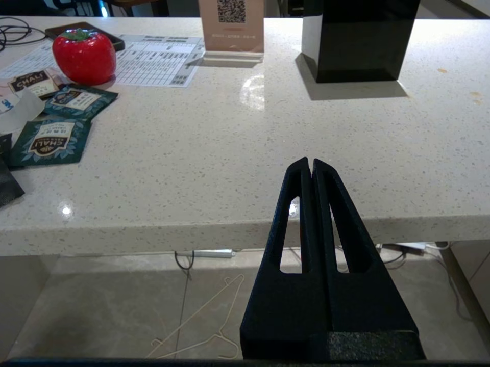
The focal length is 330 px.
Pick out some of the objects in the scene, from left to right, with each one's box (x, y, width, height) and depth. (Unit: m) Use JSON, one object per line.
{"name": "green tea bag packet", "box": [10, 118, 81, 49], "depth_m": 0.382}
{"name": "green tea bag packet", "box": [43, 85, 75, 34], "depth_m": 0.441}
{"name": "black smartphone", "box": [44, 22, 81, 30], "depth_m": 0.639}
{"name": "red tomato", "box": [52, 29, 64, 57], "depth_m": 0.460}
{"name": "black box", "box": [302, 0, 118, 83], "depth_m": 0.472}

